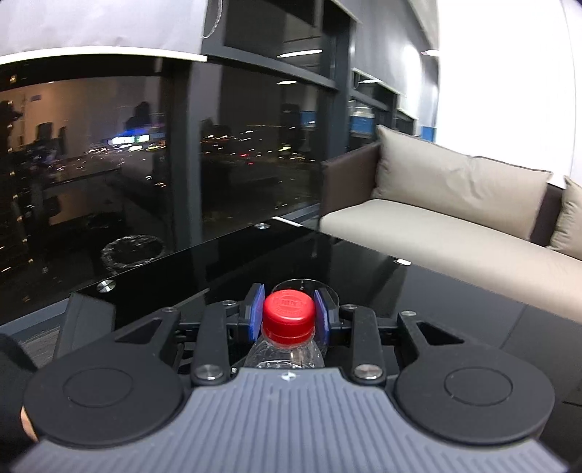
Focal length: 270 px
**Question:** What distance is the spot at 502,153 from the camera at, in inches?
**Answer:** 47.4 inches.

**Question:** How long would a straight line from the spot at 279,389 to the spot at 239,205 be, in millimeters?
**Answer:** 2104 millimeters.

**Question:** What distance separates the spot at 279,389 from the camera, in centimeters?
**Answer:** 5.4 centimeters.

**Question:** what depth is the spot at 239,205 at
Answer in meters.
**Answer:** 2.101 meters.

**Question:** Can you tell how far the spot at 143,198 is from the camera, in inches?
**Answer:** 54.1 inches.

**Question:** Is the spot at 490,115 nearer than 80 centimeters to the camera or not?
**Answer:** Nope.

